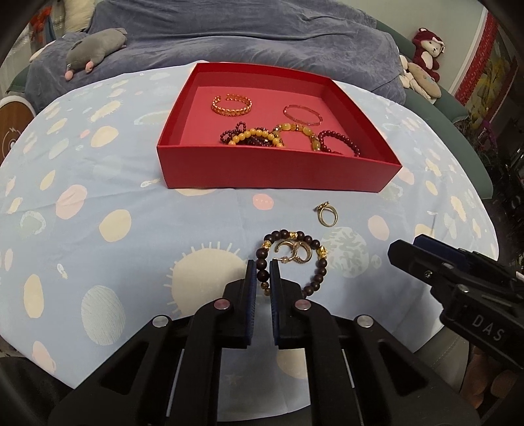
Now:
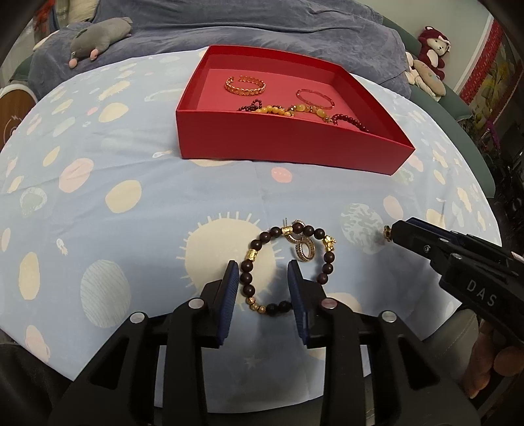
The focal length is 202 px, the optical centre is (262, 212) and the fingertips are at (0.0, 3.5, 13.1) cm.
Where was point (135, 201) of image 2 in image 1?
[126, 230]
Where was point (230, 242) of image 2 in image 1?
[212, 271]
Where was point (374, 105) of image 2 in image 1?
[362, 121]
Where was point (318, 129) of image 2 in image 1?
[298, 157]
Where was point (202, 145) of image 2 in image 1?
[185, 176]
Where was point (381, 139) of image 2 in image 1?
[366, 160]
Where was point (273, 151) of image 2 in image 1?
[255, 179]
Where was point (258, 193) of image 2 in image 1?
[239, 222]
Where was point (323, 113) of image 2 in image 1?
[309, 131]
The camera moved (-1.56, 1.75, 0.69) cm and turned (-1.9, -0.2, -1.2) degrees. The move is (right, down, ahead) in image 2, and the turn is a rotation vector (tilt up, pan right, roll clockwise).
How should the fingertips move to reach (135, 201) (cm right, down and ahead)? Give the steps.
In image 1: (126, 230)
Lens distortion: too large to triangulate
Depth by eye ≈ 13.7 cm
Right of the camera ≈ -10.1 cm
Down from the camera ≈ -0.9 cm
From the fingertips = (right, down, depth) - fingertips = (-10.1, -0.9, 13.7) - (0.0, 3.5, 13.1) = (-10.1, -4.4, 0.6) cm
Between the fingers? no
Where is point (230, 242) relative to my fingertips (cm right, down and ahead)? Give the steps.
In image 1: (212, 271)
Lens distortion: too large to triangulate
Depth by eye ≈ 13.6 cm
Right of the camera = (x - centre x) × depth / focal length = (230 - 262) × 13.6 / 202 = -2.2 cm
Down from the camera = (y - centre y) × depth / focal length = (242 - 212) × 13.6 / 202 = 2.0 cm
From the fingertips = (right, down, depth) - fingertips = (-2.2, 2.0, 13.6) - (0.0, 3.5, 13.1) = (-2.2, -1.5, 0.5) cm
Between the fingers? maybe
